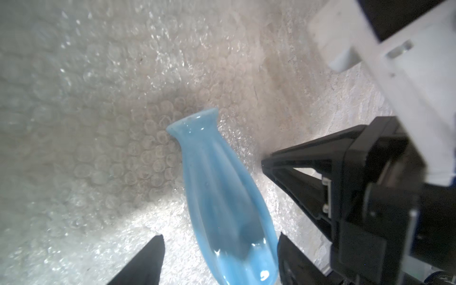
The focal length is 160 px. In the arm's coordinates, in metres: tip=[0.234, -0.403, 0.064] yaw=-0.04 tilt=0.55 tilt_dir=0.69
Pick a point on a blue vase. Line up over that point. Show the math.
Blue vase: pixel (236, 263)
Where the gripper would land: (201, 201)
Error right in the image: about 0.012 m
Error up in the image: about -0.027 m
Image right, in the arm's axes = (cos(yaw), sin(yaw)) = (cos(-0.04), sin(-0.04)) = (0.999, -0.040)
Image up, in the arm's axes = (-sin(yaw), cos(yaw)) = (0.040, 0.999)
Move = error right * image right + error up * image up = 0.012 * (0.999, -0.040) + (-0.027) * (0.040, 0.999) = (0.011, -0.027) m
Goal = tip + move = (0.234, -0.403) + (0.011, -0.027) = (0.245, -0.430) m
Length of the move = sqrt(0.011^2 + (-0.027)^2) = 0.029 m
Lined up already (within 0.02 m)? 0.029 >= 0.02, so no
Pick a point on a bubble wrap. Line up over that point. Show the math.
Bubble wrap: pixel (108, 67)
Where the gripper would land: (201, 201)
Error right in the image: about -0.060 m
Error up in the image: about 0.096 m
Image right, in the arm's axes = (cos(yaw), sin(yaw)) = (cos(-0.04), sin(-0.04)) = (0.999, -0.040)
Image up, in the arm's axes = (-sin(yaw), cos(yaw)) = (0.040, 0.999)
Move = error right * image right + error up * image up = -0.060 * (0.999, -0.040) + 0.096 * (0.040, 0.999) = (-0.056, 0.098) m
Goal = tip + move = (0.234, -0.403) + (-0.056, 0.098) = (0.178, -0.305) m
Length of the move = sqrt((-0.056)^2 + 0.098^2) = 0.113 m
Lined up already (within 0.02 m)? 0.113 >= 0.02, so no
